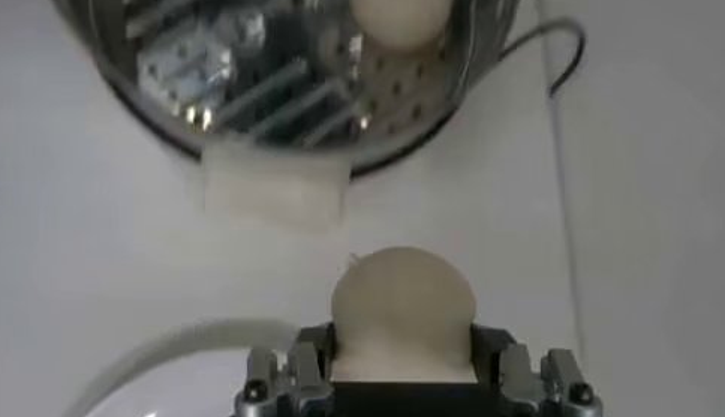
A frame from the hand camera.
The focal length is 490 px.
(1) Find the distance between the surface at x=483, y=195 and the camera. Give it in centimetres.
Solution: About 52.6 centimetres.
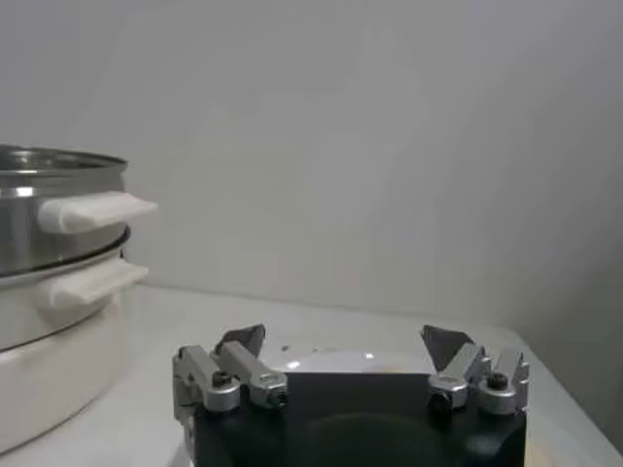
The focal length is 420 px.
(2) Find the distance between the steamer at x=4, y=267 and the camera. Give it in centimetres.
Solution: About 28.3 centimetres.
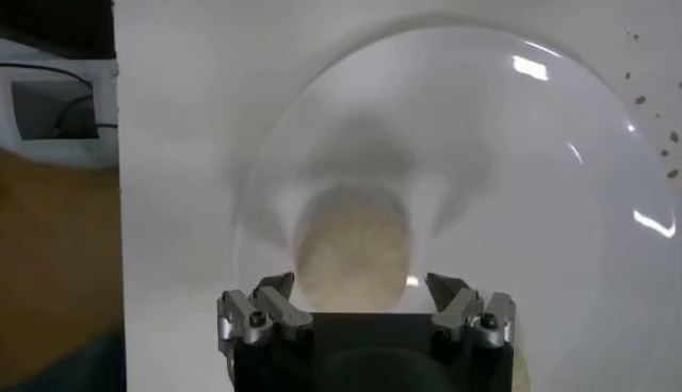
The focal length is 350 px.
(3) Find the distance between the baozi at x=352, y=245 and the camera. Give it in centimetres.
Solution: About 25.6 centimetres.
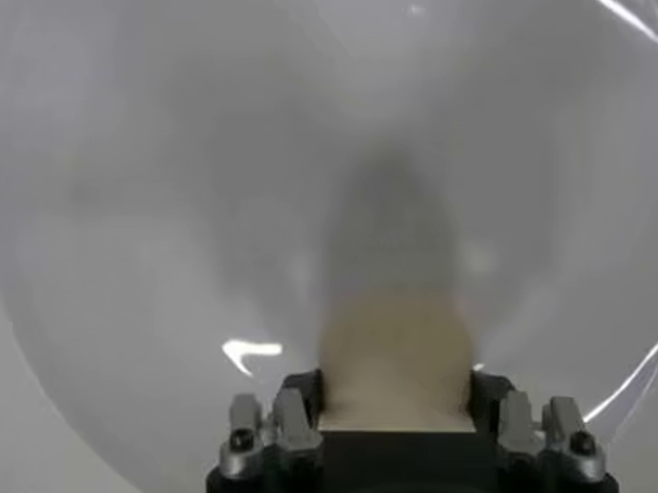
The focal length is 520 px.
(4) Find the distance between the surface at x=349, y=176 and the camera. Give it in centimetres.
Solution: About 24.6 centimetres.
